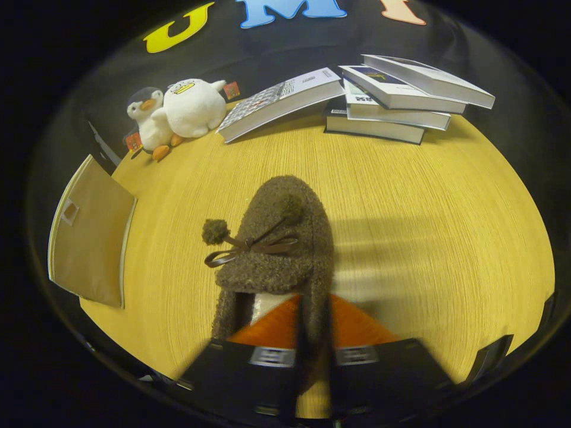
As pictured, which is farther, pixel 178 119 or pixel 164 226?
pixel 178 119

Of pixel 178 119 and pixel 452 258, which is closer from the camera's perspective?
pixel 452 258

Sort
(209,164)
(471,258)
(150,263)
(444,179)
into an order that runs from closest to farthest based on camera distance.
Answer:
1. (471,258)
2. (444,179)
3. (150,263)
4. (209,164)

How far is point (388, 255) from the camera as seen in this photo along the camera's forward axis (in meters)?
0.173

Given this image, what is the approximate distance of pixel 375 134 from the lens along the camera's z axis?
26.6cm

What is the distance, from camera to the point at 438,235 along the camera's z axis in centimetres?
16.4

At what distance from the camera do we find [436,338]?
0.359ft

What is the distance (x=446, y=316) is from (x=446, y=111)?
319mm

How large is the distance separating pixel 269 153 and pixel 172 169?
237 mm

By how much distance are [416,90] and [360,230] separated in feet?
0.831

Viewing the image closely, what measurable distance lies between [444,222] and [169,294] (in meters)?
0.369

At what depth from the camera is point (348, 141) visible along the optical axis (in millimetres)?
275

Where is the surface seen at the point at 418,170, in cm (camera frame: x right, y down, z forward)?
(17.8, -7.2, 21.6)

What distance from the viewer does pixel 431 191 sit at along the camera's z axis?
19.4 centimetres

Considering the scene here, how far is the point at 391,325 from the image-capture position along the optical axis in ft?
0.449

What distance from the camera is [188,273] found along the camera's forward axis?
0.227 m

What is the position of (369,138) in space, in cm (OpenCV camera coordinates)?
(12.9, -14.3, 27.2)
